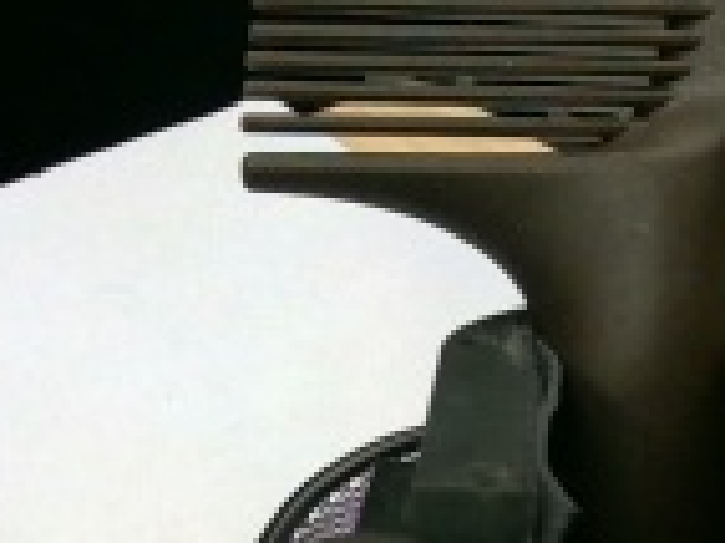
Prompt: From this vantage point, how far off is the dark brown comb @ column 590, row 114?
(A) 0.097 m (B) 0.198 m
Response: (A)

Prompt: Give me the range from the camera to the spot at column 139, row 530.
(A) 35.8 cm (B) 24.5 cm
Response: (A)

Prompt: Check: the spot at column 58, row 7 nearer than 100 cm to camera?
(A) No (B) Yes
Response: (B)

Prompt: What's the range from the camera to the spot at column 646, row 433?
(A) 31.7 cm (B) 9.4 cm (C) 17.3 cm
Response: (B)

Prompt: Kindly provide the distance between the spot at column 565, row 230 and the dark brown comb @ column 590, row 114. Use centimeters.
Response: 1.1 cm

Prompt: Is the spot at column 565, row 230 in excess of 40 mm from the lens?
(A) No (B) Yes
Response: (B)

